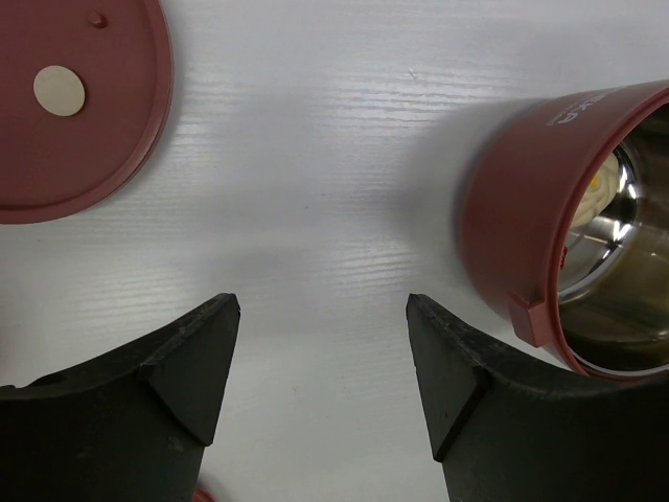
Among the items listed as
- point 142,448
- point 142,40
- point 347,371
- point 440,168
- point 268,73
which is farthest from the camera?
point 347,371

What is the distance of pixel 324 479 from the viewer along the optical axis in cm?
28.7

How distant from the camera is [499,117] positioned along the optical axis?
238 mm

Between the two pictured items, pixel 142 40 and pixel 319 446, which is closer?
pixel 142 40

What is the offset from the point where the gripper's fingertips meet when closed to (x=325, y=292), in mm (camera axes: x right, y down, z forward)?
(-1, 5, 97)

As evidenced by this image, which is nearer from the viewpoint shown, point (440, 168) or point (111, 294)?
point (111, 294)

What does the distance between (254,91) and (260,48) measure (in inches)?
0.81

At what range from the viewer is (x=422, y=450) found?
298mm

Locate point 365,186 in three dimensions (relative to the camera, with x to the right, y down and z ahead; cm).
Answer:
(1.6, -4.0, 23.3)

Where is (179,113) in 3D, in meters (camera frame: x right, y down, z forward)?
(-0.079, -0.071, 0.202)

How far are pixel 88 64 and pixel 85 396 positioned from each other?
17.7cm

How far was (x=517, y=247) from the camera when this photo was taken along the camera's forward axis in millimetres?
182

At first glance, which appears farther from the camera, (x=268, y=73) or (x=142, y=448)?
(x=268, y=73)

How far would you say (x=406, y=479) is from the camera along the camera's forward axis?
30.3cm

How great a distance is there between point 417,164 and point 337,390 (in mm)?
151

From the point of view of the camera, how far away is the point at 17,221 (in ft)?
0.615

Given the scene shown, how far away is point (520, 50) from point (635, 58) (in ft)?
0.259

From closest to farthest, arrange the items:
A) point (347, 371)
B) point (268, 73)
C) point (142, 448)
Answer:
point (142, 448)
point (268, 73)
point (347, 371)

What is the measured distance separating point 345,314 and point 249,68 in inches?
5.80

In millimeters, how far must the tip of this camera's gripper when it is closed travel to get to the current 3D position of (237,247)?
95

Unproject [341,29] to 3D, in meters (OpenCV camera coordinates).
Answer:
(0.002, -0.116, 0.207)

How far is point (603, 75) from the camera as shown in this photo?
245 mm

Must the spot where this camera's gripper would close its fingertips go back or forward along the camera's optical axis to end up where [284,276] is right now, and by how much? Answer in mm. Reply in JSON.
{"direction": "forward", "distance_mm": 89}

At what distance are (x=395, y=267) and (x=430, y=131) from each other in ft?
0.269

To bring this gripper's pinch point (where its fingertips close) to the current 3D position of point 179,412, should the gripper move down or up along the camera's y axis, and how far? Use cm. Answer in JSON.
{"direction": "down", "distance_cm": 2.0}

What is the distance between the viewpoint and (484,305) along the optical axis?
0.274m

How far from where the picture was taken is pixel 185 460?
99 millimetres
